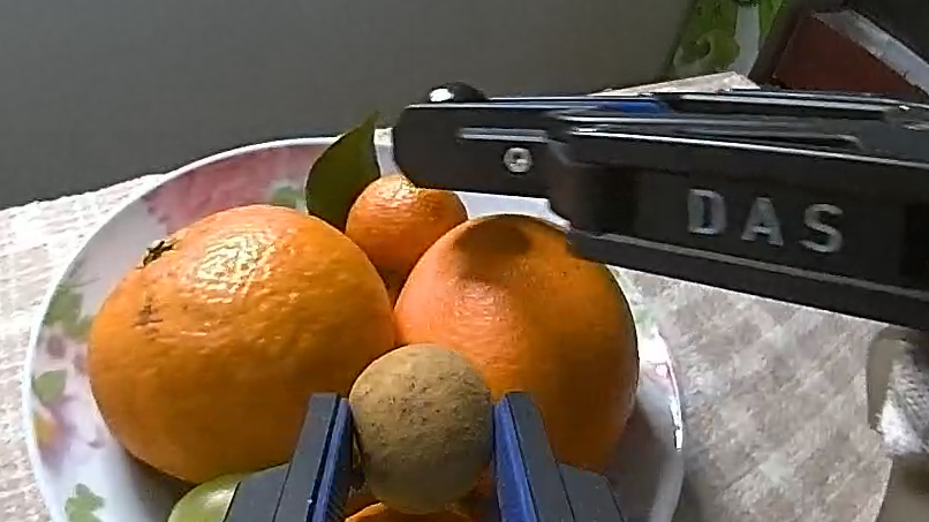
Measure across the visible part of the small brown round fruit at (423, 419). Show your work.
Real size ≈ 3.0 cm
Edge pixels: (408, 345), (443, 511)
Size in pixels = sqrt((443 - 408)^2 + (511 - 345)^2) = 170 px
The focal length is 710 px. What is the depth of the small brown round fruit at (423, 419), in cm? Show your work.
Distance from the camera = focal length * real size / size in pixels = 710 * 3.0 / 170 = 12.5 cm
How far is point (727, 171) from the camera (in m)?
0.079
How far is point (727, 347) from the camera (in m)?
0.250
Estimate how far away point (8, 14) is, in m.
0.431
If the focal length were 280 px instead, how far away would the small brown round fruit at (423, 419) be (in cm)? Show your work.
Distance from the camera = focal length * real size / size in pixels = 280 * 3.0 / 170 = 4.9 cm
